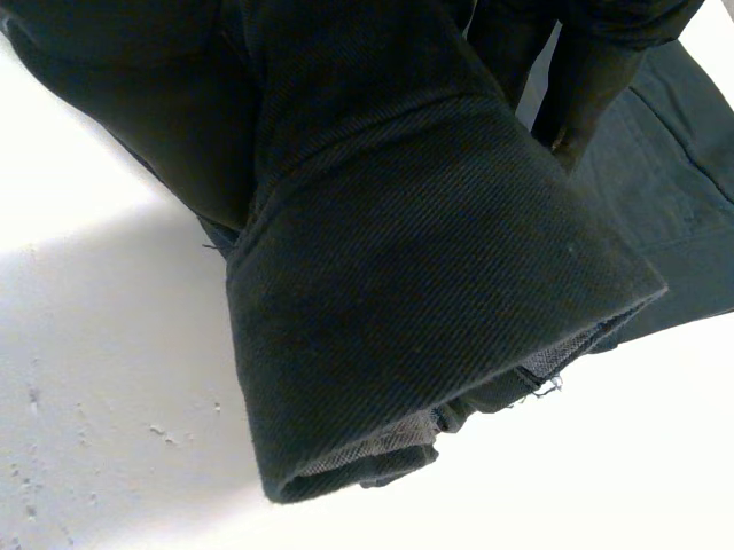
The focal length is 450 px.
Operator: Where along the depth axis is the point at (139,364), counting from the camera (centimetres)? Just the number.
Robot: 21.8
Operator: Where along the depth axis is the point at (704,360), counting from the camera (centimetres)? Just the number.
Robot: 27.3
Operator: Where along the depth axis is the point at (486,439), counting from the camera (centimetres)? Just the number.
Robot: 23.5
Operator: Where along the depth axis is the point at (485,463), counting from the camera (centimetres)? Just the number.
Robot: 23.1
